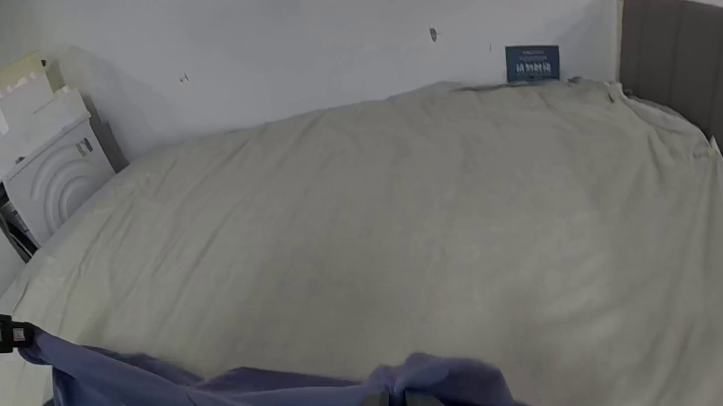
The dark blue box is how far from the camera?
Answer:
approx. 912 millimeters
